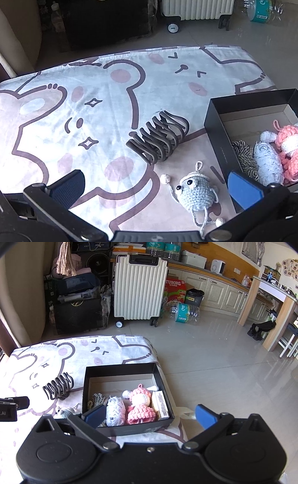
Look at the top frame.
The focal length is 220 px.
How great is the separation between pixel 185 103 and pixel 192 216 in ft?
0.74

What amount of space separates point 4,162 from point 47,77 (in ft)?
0.79

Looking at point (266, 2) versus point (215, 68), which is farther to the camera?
point (266, 2)

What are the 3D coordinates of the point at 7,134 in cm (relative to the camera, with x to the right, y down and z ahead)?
(-31.7, 2.9, 41.0)

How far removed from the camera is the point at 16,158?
1.211ft

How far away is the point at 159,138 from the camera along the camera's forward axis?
0.34 meters

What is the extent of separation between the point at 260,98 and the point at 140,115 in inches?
9.20

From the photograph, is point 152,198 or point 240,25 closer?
point 152,198

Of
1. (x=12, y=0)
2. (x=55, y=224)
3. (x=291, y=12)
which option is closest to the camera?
(x=55, y=224)

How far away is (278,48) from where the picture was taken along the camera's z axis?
2.919ft

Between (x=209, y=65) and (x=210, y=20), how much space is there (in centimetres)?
68.8

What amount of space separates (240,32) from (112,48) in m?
0.64

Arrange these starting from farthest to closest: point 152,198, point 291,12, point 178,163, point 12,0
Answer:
1. point 291,12
2. point 12,0
3. point 178,163
4. point 152,198

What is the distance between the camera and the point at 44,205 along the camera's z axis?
7.2 cm

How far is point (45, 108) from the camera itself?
0.45m

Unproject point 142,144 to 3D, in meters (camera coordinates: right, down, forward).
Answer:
(-0.010, 0.036, 0.328)

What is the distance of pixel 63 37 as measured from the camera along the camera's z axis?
2.658 feet

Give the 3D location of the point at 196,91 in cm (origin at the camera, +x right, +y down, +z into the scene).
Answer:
(10.3, -6.2, 45.6)

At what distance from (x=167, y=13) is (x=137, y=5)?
0.17 meters

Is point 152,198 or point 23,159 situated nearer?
point 152,198

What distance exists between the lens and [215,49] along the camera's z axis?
1.790ft

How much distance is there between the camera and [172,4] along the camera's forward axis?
86.2 centimetres

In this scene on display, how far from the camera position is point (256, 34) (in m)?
0.96
